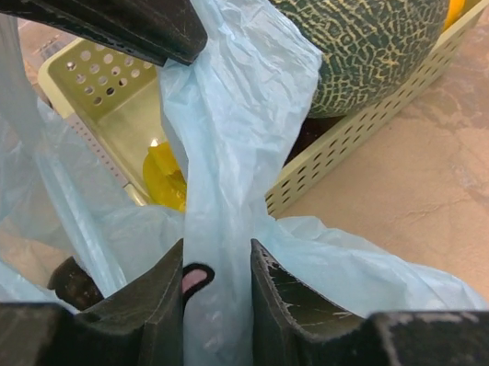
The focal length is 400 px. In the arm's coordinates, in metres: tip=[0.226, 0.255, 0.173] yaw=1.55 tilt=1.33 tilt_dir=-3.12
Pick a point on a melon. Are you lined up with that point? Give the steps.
Melon: at (364, 1)
Where the gripper would land if lowered straight down: (218, 249)
Gap right in the picture ~ 0.066 m
Gap up in the picture ~ 0.098 m
Picture right, in the arm's axes = (cos(yaw), sin(yaw)) = (cos(1.55), sin(1.55)) = (0.021, 1.000)
Picture up, in the arm's axes = (-sin(yaw), cos(yaw)) = (-1.000, 0.021)
Move = gap right * picture right + gap up * picture up = 0.066 * (0.021, 1.000) + 0.098 * (-1.000, 0.021) = (-0.097, 0.068) m
Goal = tip + move = (0.226, 0.255) + (-0.097, 0.068) = (0.129, 0.323) m
Distance to move = sqrt((-0.097)**2 + 0.068**2) = 0.118 m
Lined up (within 0.02 m)? 0.118 >= 0.02, so no
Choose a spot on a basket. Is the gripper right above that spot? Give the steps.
Basket: at (98, 84)
Where the gripper would land if lowered straight down: (218, 249)
Gap right in the picture ~ -0.133 m
Gap up in the picture ~ 0.203 m
Picture right, in the arm's axes = (cos(yaw), sin(yaw)) = (cos(1.55), sin(1.55)) = (0.021, 1.000)
Picture up, in the arm's axes = (-sin(yaw), cos(yaw)) = (-1.000, 0.021)
Move = gap right * picture right + gap up * picture up = -0.133 * (0.021, 1.000) + 0.203 * (-1.000, 0.021) = (-0.206, -0.129) m
Goal = tip + move = (0.226, 0.255) + (-0.206, -0.129) = (0.020, 0.126) m
Distance to move = sqrt((-0.206)**2 + (-0.129)**2) = 0.243 m
Lined up (within 0.02 m)? 0.243 >= 0.02, so no
